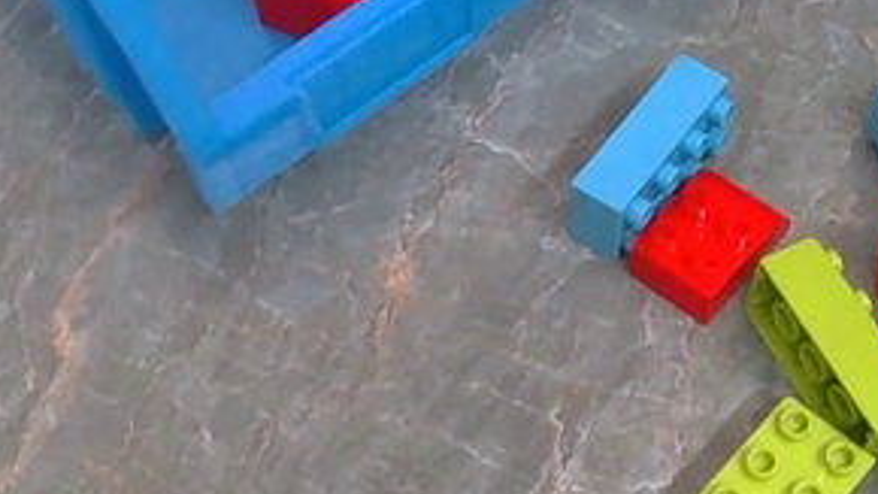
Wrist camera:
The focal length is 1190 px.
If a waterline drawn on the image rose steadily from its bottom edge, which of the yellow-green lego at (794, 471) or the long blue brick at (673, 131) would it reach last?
The long blue brick.

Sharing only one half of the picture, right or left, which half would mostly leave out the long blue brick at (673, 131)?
Left.

